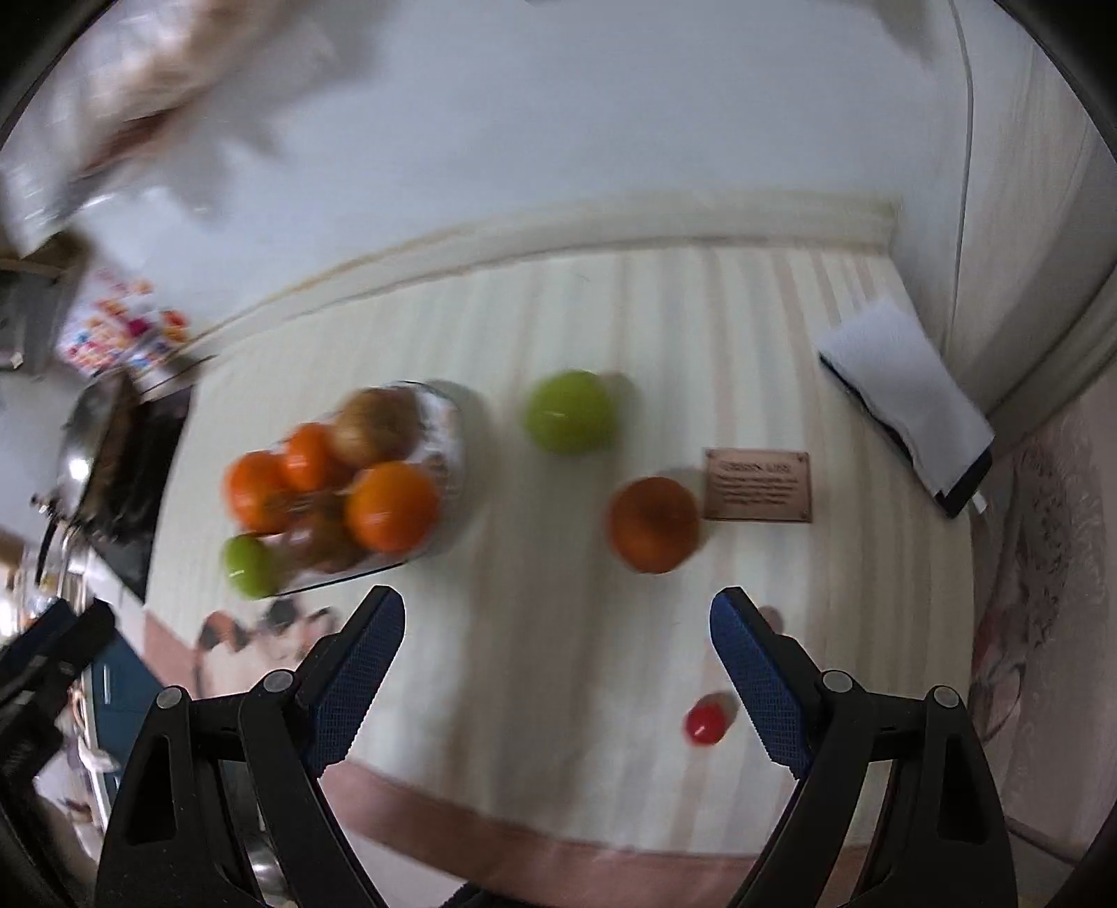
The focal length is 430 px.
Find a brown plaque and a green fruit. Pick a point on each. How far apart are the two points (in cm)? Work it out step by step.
Brown plaque: at (746, 483), depth ≈ 26.4 cm
Green fruit: at (572, 418), depth ≈ 26.6 cm
Difference across the image ≈ 12.2 cm
Depth difference = 26.6 - 26.4 = 0.2 cm
Total distance = √(difference across the image² + depth difference²) = √(12.2² + 0.2²) = 12.2 cm
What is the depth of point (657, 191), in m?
0.308
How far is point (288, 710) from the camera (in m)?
0.063
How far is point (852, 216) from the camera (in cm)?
26.3
